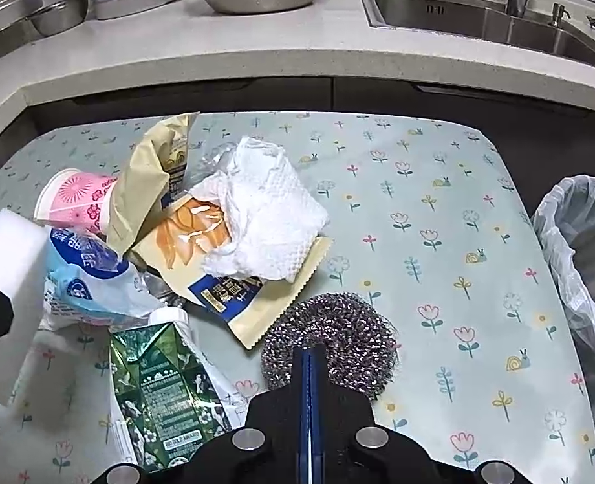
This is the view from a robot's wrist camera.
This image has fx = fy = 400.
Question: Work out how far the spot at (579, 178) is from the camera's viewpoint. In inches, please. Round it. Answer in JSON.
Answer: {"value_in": 14}

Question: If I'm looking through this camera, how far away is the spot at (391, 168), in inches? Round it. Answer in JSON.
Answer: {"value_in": 15}

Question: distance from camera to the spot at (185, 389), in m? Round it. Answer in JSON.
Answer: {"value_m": 0.22}

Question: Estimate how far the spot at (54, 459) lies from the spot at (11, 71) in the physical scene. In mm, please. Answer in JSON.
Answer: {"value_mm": 748}

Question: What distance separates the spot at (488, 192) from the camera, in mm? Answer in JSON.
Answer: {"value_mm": 364}

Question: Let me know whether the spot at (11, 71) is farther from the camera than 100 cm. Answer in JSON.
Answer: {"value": false}

